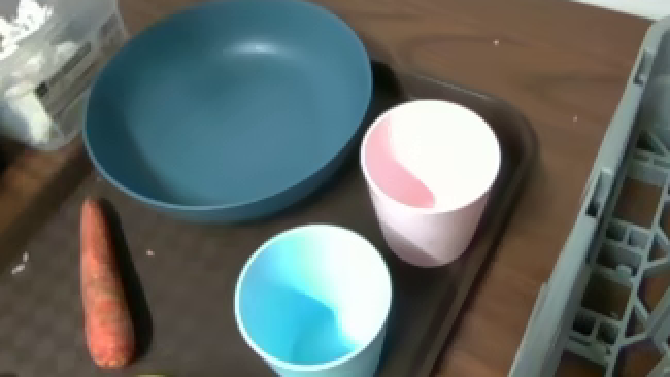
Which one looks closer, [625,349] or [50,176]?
[625,349]

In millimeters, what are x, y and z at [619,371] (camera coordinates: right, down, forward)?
(155, 100, 360)

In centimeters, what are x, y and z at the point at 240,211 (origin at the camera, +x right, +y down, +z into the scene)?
(-5.7, 1.4, 41.0)

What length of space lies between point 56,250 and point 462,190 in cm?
27.5

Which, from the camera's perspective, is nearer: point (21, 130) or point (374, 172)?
point (374, 172)

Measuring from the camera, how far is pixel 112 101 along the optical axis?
0.482m

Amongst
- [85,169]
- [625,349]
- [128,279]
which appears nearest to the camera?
[625,349]

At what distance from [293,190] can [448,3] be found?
0.250 m

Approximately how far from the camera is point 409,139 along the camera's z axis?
0.390 meters

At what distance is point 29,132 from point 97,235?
113mm

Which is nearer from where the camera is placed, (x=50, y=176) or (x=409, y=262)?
(x=409, y=262)

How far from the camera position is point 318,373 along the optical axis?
12.32 inches

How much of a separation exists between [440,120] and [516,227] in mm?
97

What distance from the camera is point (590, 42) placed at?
0.519 metres

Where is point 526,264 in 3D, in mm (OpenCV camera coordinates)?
(119, 47, 413)

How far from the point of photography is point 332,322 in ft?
1.264

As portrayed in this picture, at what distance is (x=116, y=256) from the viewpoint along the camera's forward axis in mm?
448

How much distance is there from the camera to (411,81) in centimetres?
51.1

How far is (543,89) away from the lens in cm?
49.6

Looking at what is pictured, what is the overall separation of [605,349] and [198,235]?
0.261m

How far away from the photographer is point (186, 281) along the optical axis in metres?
0.432

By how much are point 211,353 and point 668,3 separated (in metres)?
0.428

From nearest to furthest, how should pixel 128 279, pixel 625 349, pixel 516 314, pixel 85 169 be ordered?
pixel 625 349
pixel 516 314
pixel 128 279
pixel 85 169
